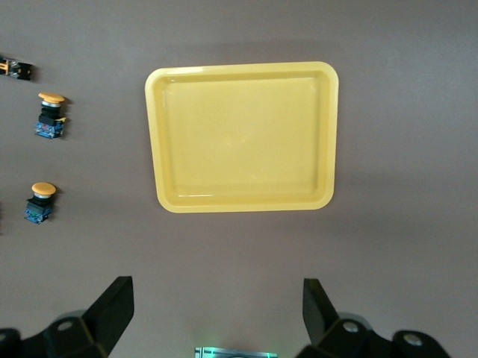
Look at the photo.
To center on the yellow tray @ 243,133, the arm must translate right.
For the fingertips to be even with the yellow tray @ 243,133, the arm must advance 39.3 cm.
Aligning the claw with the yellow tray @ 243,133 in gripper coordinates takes 1.9 cm right and 10.2 cm up.
